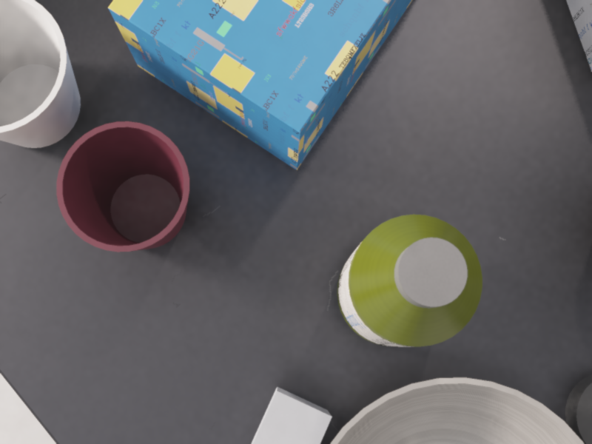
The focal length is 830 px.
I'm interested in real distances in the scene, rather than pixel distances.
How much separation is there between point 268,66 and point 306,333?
6.45 inches

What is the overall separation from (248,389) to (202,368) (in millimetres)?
30

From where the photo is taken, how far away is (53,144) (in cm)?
51.0

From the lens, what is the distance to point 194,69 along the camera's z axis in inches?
17.07

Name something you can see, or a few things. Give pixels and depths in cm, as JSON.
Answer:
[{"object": "bottle", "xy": [411, 283], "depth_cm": 35.9}, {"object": "cup", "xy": [123, 187], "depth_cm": 50.3}]

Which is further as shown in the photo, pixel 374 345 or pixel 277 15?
pixel 374 345

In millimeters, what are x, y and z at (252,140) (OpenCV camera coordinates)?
(-27, -50, 511)

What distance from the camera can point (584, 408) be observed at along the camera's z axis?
474 millimetres

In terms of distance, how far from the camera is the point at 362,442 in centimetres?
46.5

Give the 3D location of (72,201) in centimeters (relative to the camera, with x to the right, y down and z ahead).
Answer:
(-11.8, -1.1, 44.0)

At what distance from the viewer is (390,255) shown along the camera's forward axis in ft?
1.26

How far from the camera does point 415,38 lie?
52.4 centimetres

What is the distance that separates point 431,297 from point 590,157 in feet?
0.70

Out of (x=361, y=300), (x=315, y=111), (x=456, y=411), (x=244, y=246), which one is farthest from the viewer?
(x=244, y=246)

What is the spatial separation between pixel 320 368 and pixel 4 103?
251 mm

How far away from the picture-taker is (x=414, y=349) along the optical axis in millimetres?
496

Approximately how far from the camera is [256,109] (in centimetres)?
43.2
